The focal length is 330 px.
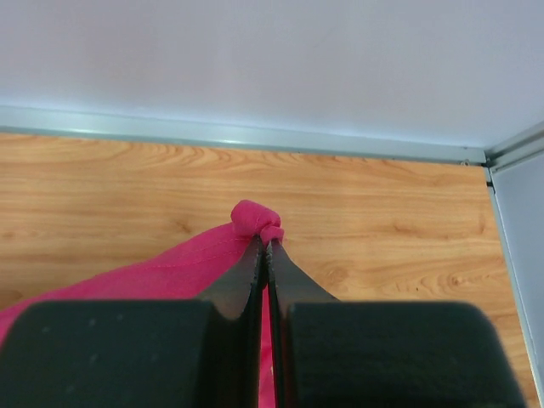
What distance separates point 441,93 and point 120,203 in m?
0.345

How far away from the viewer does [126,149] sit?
13.00 inches

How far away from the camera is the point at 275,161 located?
37.1 cm

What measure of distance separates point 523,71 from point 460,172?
152mm

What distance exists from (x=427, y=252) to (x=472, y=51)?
218 millimetres

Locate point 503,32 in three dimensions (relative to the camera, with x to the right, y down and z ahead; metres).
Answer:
(0.191, -0.138, 0.264)

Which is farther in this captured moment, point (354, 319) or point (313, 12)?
point (313, 12)

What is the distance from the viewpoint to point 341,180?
15.22 inches

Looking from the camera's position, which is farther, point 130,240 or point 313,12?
point 130,240

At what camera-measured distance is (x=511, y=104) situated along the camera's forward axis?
0.372 meters

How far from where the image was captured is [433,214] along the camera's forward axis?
407 millimetres

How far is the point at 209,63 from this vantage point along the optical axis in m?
0.280

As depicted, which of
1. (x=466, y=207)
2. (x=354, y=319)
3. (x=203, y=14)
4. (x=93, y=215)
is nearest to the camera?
(x=354, y=319)

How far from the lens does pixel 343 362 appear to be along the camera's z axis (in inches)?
1.15

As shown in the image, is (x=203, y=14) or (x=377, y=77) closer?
(x=203, y=14)

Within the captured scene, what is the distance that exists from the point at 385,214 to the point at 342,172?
0.072 m

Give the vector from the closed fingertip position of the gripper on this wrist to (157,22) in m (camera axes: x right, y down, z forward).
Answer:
(-0.079, -0.151, 0.087)

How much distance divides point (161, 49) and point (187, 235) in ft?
0.546

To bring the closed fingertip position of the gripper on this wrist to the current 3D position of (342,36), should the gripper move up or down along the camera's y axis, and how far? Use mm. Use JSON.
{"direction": "up", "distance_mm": 152}

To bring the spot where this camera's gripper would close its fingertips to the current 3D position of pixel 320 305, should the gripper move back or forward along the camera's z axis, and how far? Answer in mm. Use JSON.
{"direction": "back", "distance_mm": 116}

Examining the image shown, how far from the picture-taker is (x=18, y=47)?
251 mm

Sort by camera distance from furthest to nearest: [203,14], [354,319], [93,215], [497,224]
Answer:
[497,224] > [93,215] > [203,14] > [354,319]

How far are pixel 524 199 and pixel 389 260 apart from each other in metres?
0.249

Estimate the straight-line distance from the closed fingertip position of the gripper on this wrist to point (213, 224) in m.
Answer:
0.191

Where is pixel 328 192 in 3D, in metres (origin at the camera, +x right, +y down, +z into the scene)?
(0.069, -0.011, 0.377)

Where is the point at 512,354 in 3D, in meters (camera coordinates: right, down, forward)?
(0.285, 0.176, 0.378)

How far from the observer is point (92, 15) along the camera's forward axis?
228mm
